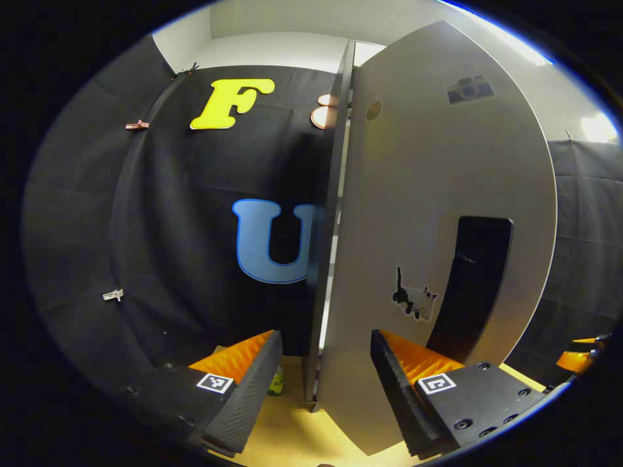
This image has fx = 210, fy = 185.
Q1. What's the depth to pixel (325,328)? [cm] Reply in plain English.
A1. Pixel (325,328) sits about 30.0 cm away.

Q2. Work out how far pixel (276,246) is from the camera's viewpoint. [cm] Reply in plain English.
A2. Approximately 65.1 cm.

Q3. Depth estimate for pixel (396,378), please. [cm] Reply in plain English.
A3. Somewhere near 6.9 cm.

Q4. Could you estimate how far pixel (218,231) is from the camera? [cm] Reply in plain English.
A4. It's about 62.6 cm away.

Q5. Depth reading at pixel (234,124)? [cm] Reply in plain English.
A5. It's roughly 61.4 cm from the lens.

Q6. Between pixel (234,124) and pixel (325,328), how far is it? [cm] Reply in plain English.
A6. That's roughly 75.6 cm.

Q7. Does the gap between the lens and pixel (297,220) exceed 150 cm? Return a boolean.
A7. false

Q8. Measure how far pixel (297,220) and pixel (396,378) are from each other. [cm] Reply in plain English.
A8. I get 60.5 cm.

